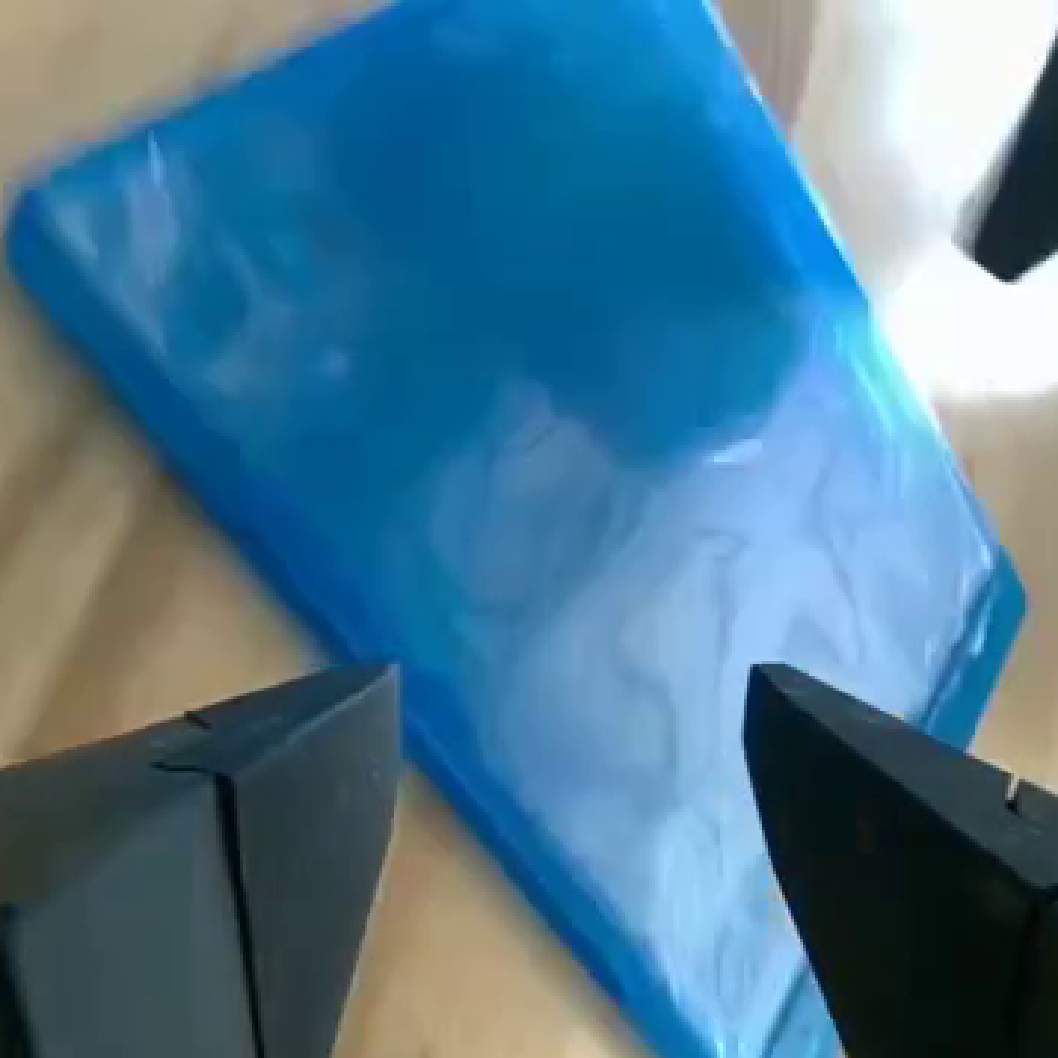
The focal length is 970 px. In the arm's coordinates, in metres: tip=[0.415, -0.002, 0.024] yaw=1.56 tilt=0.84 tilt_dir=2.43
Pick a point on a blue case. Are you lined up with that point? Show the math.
Blue case: at (448, 285)
Going straight down, the gripper lands at: (436, 715)
Offset right in the picture ≈ -0.001 m
Offset up in the picture ≈ 0.064 m
Picture right, in the arm's axes = (cos(yaw), sin(yaw)) = (cos(1.56), sin(1.56)) = (0.011, 1.000)
Picture up, in the arm's axes = (-sin(yaw), cos(yaw)) = (-1.000, 0.011)
Move = offset right × picture right + offset up × picture up = -0.001 × (0.011, 1.000) + 0.064 × (-1.000, 0.011) = (-0.064, 0.000) m
New position = tip + move = (0.415, -0.002) + (-0.064, 0.000) = (0.351, -0.002) m
Length of the move = √((-0.064)² + 0.000²) = 0.064 m
Lined up (within 0.02 m)? 0.064 ≥ 0.02, so no
